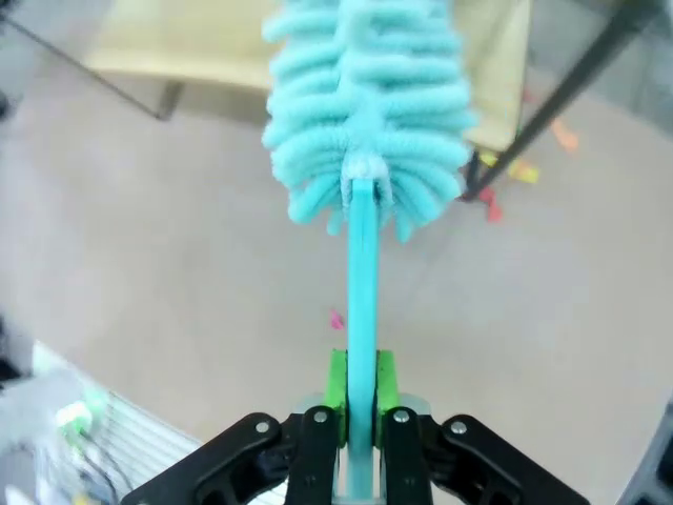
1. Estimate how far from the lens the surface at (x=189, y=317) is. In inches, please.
18.6
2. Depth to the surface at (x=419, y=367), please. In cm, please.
39.6
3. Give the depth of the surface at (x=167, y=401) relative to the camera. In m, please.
0.482
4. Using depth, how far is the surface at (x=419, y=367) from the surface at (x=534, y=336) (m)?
0.131
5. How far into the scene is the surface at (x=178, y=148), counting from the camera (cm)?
47.8
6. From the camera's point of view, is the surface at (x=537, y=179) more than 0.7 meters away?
no
